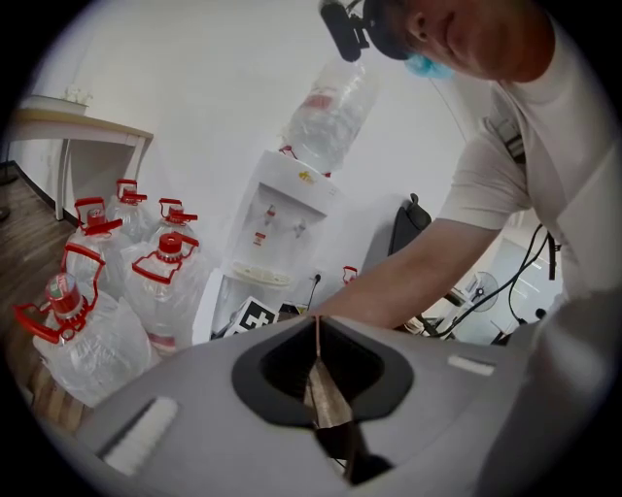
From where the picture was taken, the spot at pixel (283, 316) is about 95.1 cm away.
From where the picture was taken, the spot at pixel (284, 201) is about 44.1 cm away.
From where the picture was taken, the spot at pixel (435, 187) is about 94.3 cm away.
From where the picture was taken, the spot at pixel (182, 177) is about 51.6 cm away.
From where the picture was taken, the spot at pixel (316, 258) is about 89.5 cm away.
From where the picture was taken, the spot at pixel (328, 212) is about 48.3 cm away.
